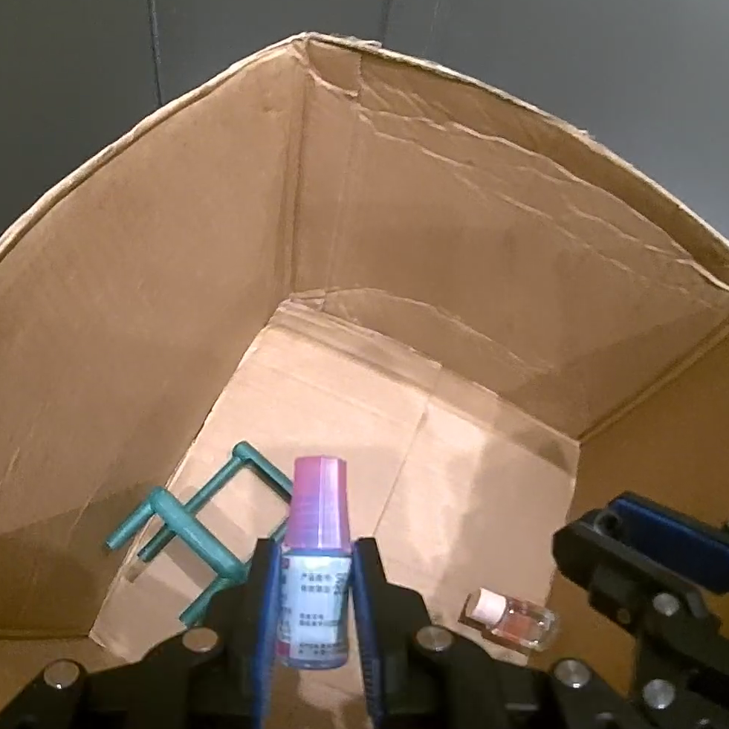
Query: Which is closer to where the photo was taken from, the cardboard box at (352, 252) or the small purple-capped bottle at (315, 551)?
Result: The small purple-capped bottle.
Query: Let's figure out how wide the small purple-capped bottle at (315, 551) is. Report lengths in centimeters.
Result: 1.8 centimetres.
